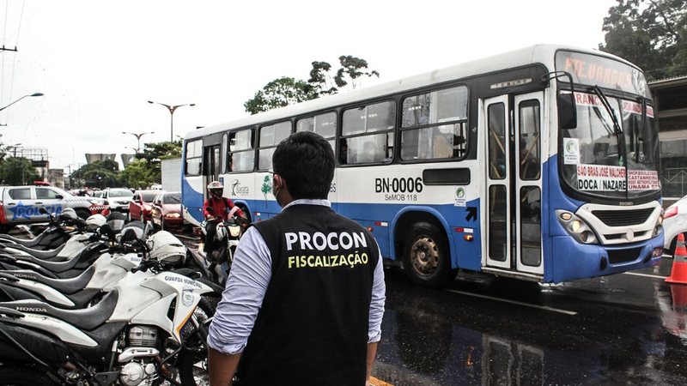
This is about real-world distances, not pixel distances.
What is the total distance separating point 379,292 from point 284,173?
0.61m

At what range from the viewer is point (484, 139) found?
6566 millimetres

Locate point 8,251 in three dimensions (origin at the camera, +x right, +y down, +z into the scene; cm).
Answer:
(-407, 71, 604)

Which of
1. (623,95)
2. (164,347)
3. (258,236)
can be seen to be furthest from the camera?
(623,95)

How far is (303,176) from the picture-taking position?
69.2 inches

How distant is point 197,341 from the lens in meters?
3.68

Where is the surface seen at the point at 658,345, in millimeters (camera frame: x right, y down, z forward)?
(3032, 1469, 4789)

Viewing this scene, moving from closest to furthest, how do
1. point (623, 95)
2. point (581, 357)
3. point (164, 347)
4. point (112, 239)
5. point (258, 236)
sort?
1. point (258, 236)
2. point (164, 347)
3. point (581, 357)
4. point (112, 239)
5. point (623, 95)

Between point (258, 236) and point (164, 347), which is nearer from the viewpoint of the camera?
point (258, 236)

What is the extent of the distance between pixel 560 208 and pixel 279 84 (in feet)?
122

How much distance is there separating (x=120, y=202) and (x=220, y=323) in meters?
25.9

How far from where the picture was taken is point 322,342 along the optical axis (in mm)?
1665

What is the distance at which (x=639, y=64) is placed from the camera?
2969 centimetres

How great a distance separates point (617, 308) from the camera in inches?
242

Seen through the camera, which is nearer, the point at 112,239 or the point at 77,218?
the point at 112,239

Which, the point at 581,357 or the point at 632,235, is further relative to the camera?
the point at 632,235

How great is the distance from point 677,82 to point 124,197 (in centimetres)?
2629

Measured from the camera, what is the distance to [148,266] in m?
3.70

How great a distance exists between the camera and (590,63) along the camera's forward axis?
6273mm

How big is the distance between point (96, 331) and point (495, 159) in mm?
5025

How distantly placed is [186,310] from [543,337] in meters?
3.58

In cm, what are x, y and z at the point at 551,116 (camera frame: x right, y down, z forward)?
(245, -90, 584)

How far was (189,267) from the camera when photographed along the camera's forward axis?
416 cm
